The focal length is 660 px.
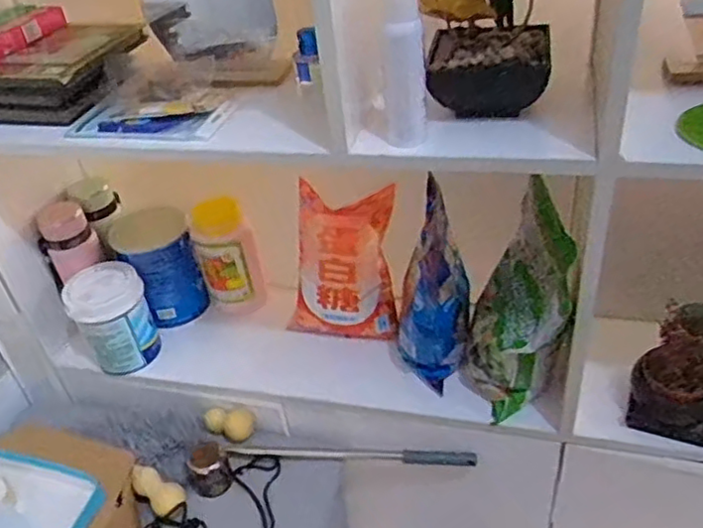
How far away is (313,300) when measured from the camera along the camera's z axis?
3.450ft

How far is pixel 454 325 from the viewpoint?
0.92 m

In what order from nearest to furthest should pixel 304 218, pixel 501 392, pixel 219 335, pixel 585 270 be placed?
pixel 585 270 < pixel 501 392 < pixel 304 218 < pixel 219 335

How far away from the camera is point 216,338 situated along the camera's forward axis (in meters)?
1.14

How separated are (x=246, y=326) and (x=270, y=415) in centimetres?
18.2

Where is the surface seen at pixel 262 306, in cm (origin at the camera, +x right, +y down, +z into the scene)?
(-15.3, 7.2, 113.4)

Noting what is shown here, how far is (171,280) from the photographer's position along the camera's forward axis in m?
1.10

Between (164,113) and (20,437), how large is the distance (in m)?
0.50

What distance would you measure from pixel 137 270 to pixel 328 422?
15.47 inches

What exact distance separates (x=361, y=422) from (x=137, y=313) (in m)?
0.39

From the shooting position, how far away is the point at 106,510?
0.83 m

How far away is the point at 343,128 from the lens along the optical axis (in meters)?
0.69

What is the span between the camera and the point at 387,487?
120.1 cm

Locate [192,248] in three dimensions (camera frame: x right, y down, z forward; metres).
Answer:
(-0.262, -0.025, 1.090)

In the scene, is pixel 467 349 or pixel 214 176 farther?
pixel 214 176

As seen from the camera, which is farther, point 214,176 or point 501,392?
point 214,176

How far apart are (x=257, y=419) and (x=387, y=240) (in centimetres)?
34.2

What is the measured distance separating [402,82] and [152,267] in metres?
0.59

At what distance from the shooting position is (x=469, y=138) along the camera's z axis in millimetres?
702

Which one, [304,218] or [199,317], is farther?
[199,317]

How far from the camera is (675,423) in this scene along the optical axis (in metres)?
0.86

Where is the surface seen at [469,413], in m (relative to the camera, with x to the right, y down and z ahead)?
(0.168, 0.212, 0.937)

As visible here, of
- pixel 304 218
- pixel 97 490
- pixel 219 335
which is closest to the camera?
pixel 97 490
